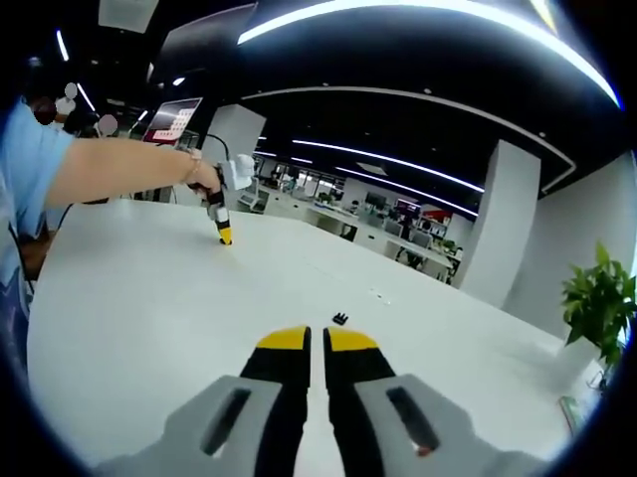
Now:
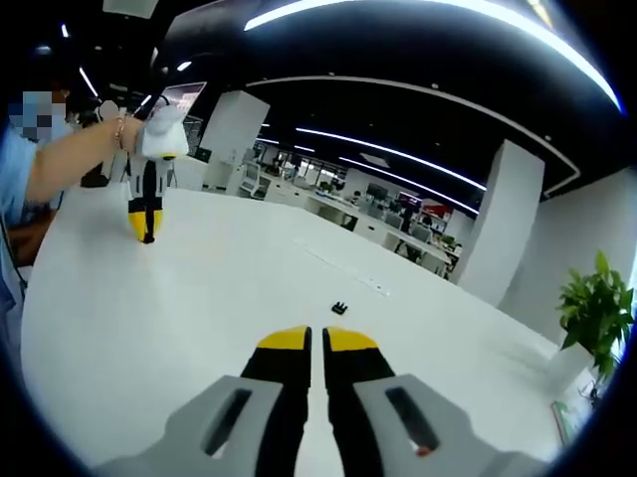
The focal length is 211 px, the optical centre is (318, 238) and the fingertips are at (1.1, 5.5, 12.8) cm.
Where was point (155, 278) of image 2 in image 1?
[156, 289]
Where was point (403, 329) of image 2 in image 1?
[405, 335]
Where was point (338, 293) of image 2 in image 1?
[339, 302]
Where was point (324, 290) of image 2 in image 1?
[325, 299]
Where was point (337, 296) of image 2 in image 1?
[337, 306]
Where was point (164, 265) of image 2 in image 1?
[166, 277]
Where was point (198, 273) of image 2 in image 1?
[201, 286]
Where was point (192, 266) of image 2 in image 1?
[195, 280]
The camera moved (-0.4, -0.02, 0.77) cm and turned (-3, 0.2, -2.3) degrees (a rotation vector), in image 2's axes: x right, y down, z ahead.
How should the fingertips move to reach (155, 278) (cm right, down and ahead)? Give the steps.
Same point in image 1: (156, 289)
Lens distortion: too large to triangulate
Depth by eye: about 19.8 cm
Right of the camera: about -20.0 cm
Down from the camera: about 4.9 cm
From the fingertips = (right, down, depth) - fingertips = (-20.0, 4.9, 19.8) - (1.1, 5.5, 12.8) = (-21.1, -0.6, 7.0) cm
Between the fingers? no
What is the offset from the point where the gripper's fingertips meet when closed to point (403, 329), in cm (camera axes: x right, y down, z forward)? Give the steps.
Same point in image 1: (405, 335)
Lens distortion: too large to triangulate
Depth by eye: about 31.6 cm
Right of the camera: about 14.6 cm
Down from the camera: about 15.6 cm
From the fingertips = (right, down, depth) - fingertips = (14.6, 15.6, 31.6) - (1.1, 5.5, 12.8) = (13.5, 10.1, 18.8) cm
Between the fingers? no
